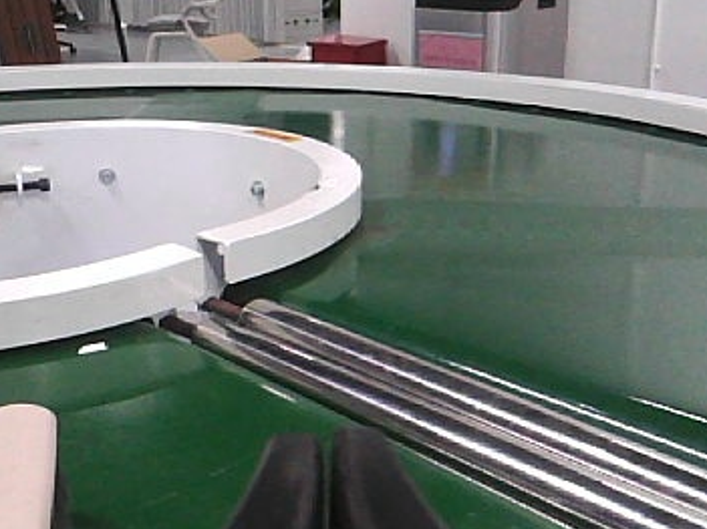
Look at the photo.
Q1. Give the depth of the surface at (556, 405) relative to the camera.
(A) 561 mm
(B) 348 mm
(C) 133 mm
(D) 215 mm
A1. A

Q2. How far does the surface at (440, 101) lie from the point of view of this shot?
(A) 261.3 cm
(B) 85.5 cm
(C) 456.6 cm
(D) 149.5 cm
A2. D

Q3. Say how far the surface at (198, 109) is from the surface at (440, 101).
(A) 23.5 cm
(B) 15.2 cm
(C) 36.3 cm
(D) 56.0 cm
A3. C

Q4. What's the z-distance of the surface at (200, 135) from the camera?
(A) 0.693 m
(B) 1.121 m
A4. B

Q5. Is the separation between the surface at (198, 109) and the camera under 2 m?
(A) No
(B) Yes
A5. B

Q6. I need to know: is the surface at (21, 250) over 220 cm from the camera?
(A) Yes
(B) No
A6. B

